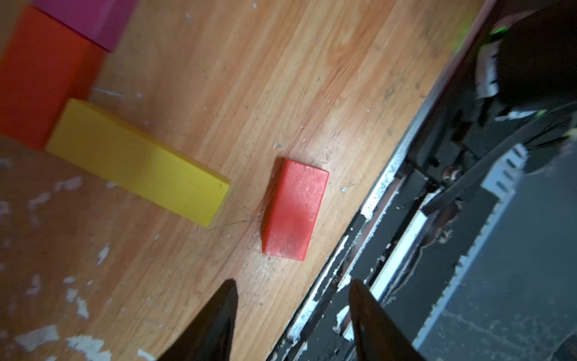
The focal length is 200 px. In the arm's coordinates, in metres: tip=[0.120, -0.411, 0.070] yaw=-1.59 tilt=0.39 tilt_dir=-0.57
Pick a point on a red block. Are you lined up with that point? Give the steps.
Red block: pixel (295, 205)
Where the gripper would land: (279, 249)
Gap right in the image ~ 0.010 m
Gap up in the image ~ 0.027 m
Image right, in the arm's axes = (cos(yaw), sin(yaw)) = (cos(-1.59), sin(-1.59)) = (-0.019, -1.000)
Image up, in the arm's axes = (-sin(yaw), cos(yaw)) = (1.000, -0.019)
Move = gap right * image right + gap up * image up = 0.010 * (-0.019, -1.000) + 0.027 * (1.000, -0.019) = (0.027, -0.011) m
New position = tip + move = (0.120, -0.411) + (0.027, -0.011) = (0.147, -0.422) m
Length of the move = sqrt(0.027**2 + (-0.011)**2) = 0.029 m
Lined up (within 0.02 m)? 0.029 >= 0.02, so no
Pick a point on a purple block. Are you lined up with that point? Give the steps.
Purple block: pixel (97, 18)
Where the gripper would land: (279, 249)
Gap right in the image ~ -0.087 m
Gap up in the image ~ 0.120 m
Image right, in the arm's axes = (cos(yaw), sin(yaw)) = (cos(-1.59), sin(-1.59)) = (-0.019, -1.000)
Image up, in the arm's axes = (-sin(yaw), cos(yaw)) = (1.000, -0.019)
Move = gap right * image right + gap up * image up = -0.087 * (-0.019, -1.000) + 0.120 * (1.000, -0.019) = (0.122, 0.085) m
New position = tip + move = (0.120, -0.411) + (0.122, 0.085) = (0.242, -0.326) m
Length of the move = sqrt(0.122**2 + 0.085**2) = 0.149 m
Lined up (within 0.02 m)? 0.149 >= 0.02, so no
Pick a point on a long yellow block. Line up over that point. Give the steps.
Long yellow block: pixel (93, 139)
Where the gripper would land: (279, 249)
Gap right in the image ~ -0.097 m
Gap up in the image ~ 0.066 m
Image right, in the arm's axes = (cos(yaw), sin(yaw)) = (cos(-1.59), sin(-1.59)) = (-0.019, -1.000)
Image up, in the arm's axes = (-sin(yaw), cos(yaw)) = (1.000, -0.019)
Move = gap right * image right + gap up * image up = -0.097 * (-0.019, -1.000) + 0.066 * (1.000, -0.019) = (0.068, 0.096) m
New position = tip + move = (0.120, -0.411) + (0.068, 0.096) = (0.188, -0.315) m
Length of the move = sqrt(0.068**2 + 0.096**2) = 0.118 m
Lined up already (within 0.02 m)? 0.118 >= 0.02, so no
